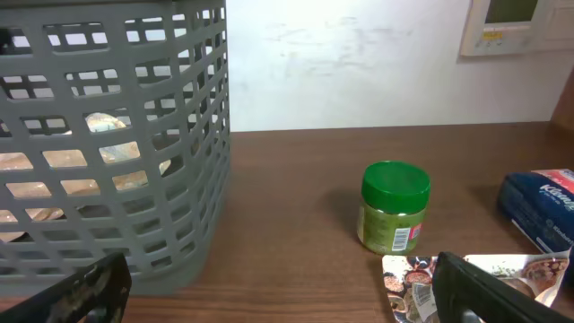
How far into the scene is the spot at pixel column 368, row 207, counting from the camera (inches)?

The spot at pixel column 368, row 207 lies at roughly 11.6 inches from the camera.

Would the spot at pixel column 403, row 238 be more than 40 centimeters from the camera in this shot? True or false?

False.

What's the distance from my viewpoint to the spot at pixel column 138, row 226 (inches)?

Relative to the camera, the spot at pixel column 138, row 226 sits at a depth of 8.9 inches.

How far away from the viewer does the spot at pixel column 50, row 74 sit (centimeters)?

The z-distance from the camera to the spot at pixel column 50, row 74 is 14.8 centimeters.

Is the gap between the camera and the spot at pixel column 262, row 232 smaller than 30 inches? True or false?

True.

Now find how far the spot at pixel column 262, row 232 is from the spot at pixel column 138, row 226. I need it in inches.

Straight-line distance, the spot at pixel column 138, row 226 to the spot at pixel column 262, row 232: 6.1 inches.

